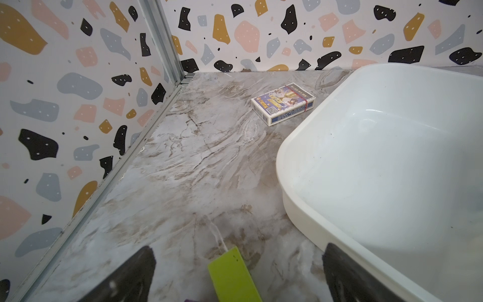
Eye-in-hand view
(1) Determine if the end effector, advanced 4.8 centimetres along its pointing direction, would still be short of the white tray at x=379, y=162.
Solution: Yes
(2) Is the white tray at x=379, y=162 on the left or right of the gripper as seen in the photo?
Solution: Right
